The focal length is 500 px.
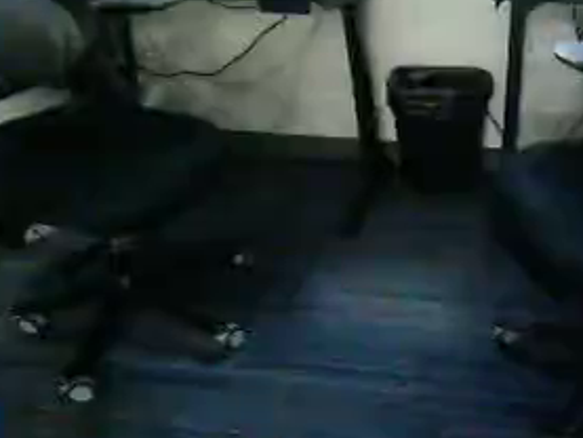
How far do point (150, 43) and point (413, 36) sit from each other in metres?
1.09

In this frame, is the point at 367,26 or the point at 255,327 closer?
the point at 255,327

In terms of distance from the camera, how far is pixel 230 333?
4.907ft

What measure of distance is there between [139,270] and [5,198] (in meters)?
0.49

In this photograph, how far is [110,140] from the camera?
1417 millimetres

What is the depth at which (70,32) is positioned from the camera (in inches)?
58.78

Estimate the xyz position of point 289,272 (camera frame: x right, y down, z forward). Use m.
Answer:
(-0.008, 0.175, 1.742)

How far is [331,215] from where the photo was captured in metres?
2.00

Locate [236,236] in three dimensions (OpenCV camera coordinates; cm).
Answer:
(-17.9, 7.2, 195.8)

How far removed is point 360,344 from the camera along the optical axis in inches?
55.21

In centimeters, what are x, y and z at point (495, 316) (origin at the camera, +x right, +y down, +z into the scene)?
(57.5, 26.7, 137.7)

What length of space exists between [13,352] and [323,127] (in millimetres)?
1408

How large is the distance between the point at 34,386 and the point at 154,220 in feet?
2.18

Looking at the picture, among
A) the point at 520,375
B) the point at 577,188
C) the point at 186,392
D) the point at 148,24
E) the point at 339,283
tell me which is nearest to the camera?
the point at 577,188

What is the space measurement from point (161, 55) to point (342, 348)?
1610mm

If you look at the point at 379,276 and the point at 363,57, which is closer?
the point at 379,276

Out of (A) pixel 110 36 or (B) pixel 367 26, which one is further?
(B) pixel 367 26

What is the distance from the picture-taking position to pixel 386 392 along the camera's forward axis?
1233 millimetres

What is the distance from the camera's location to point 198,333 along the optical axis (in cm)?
157.5

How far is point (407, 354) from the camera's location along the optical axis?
1.33 metres

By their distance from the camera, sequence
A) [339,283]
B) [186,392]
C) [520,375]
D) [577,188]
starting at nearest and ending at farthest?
1. [577,188]
2. [520,375]
3. [186,392]
4. [339,283]

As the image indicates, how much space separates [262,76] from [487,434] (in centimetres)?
179.4

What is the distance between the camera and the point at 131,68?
1589 mm
